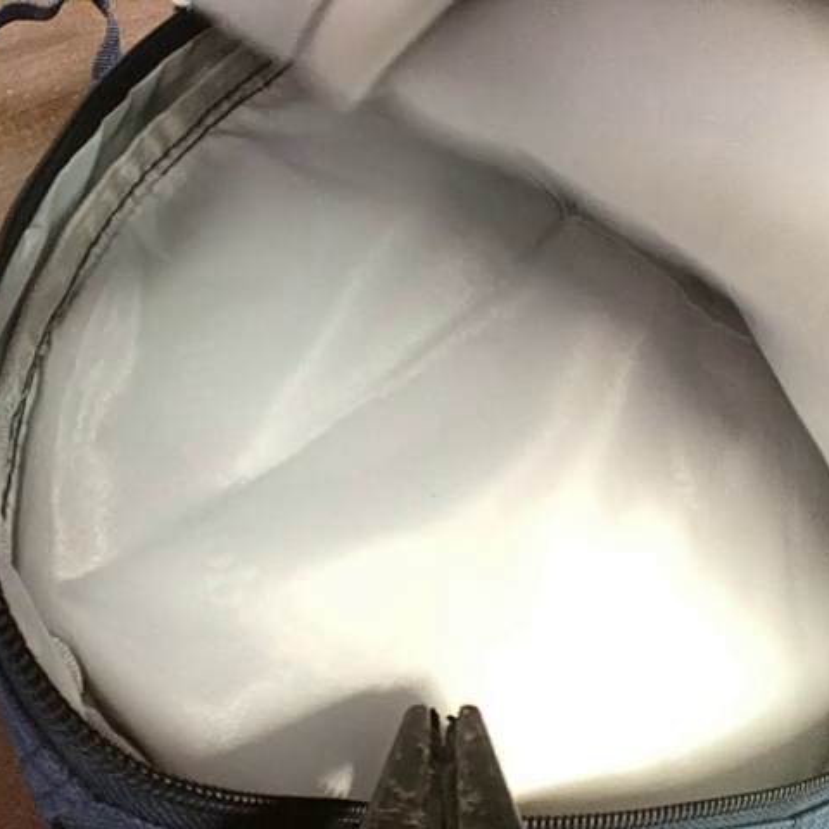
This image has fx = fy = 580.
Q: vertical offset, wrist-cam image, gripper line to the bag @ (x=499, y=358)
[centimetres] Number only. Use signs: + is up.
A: +4
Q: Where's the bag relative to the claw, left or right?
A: right
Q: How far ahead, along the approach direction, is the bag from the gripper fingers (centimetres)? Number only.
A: 7
